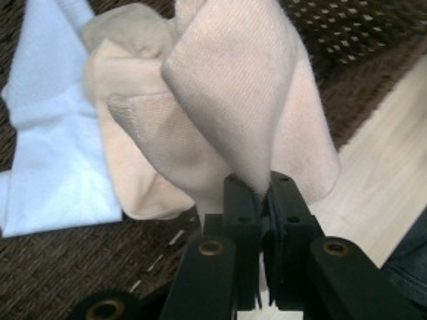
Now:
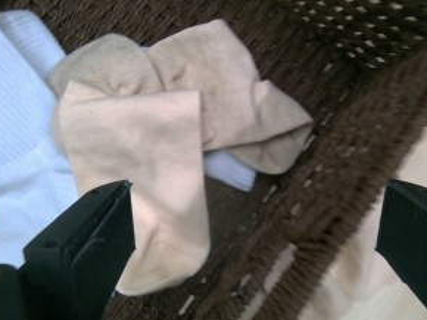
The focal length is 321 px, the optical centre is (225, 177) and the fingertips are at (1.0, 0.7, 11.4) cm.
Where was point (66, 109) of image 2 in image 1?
[100, 62]
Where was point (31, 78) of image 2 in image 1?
[67, 31]
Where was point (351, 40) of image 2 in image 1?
[331, 38]
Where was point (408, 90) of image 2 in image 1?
[367, 83]
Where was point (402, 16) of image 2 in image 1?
[371, 26]
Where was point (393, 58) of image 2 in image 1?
[361, 57]
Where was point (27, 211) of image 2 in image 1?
[51, 145]
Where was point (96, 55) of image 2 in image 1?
[125, 19]
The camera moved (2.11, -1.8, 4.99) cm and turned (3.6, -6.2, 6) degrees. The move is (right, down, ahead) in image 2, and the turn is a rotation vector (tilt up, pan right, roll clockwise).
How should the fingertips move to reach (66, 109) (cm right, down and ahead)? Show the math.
In image 1: (100, 62)
Lens distortion: small
With the camera's turn undone = (100, 62) rotated by (-3.6, 6.2, -6) degrees = (131, 99)
Disparity in x = 131 − 66 = 65 px
Pixels from centre = 131 − 225 = -94 px
Depth = (focal length × move right − pixels from centre × move ahead) / disparity = (321 × 2.11 − (-94) × 4.99) / 65 = (677.31 − (-469.06)) / 65 = 1146.37 / 65 = 17.6 cm
Right of the camera = (x − centre x) × depth / focal length = (66 − 225) × 17.6 / 321 = -8.7 cm
Down from the camera = (y − centre y) × depth / focal length = (109 − 177) × 17.6 / 321 = -3.7 cm
From the fingertips = (right, down, depth) − fingertips = (-8.7, -3.7, 17.6) − (1.0, 0.7, 11.4) = (-9.7, -4.4, 6.2) cm
Would the fingertips close on that exact spot? no
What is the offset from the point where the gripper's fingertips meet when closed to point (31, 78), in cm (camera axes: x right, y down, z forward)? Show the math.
In image 1: (67, 31)
Lens distortion: small
With the camera's turn undone = (67, 31) rotated by (-3.6, 6.2, -6) degrees = (99, 75)
Disparity in x = 99 − 31 = 68 px
Pixels from centre = 99 − 225 = -126 px
Depth = (focal length × move right − pixels from centre × move ahead) / disparity = (321 × 2.11 − (-126) × 4.99) / 68 = (677.31 − (-628.74)) / 68 = 1306.05 / 68 = 19.2 cm
Right of the camera = (x − centre x) × depth / focal length = (31 − 225) × 19.2 / 321 = -11.6 cm
Down from the camera = (y − centre y) × depth / focal length = (78 − 177) × 19.2 / 321 = -5.9 cm
From the fingertips = (right, down, depth) − fingertips = (-11.6, -5.9, 19.2) − (1.0, 0.7, 11.4) = (-12.6, -6.6, 7.8) cm
Would the fingertips close on that exact spot? no
